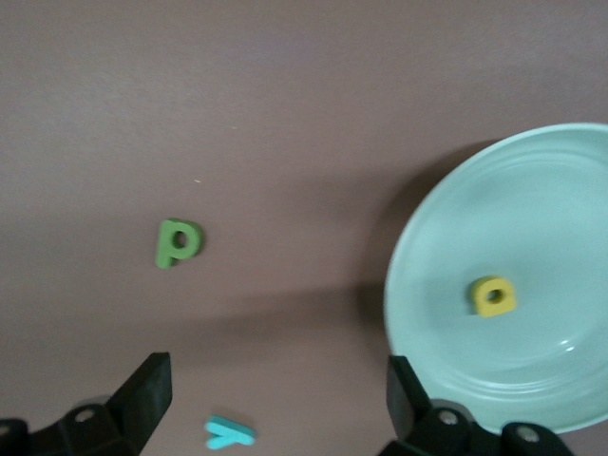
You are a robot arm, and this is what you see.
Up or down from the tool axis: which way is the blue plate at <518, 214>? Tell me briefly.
The gripper should go up.
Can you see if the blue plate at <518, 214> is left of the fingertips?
no
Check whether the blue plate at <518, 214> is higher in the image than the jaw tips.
Yes.
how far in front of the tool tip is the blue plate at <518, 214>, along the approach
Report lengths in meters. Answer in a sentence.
Counting only the direction the gripper points, the blue plate at <518, 214> is ahead of the jaw tips by 0.069 meters.
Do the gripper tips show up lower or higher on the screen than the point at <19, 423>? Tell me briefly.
The gripper tips are higher in the photo.
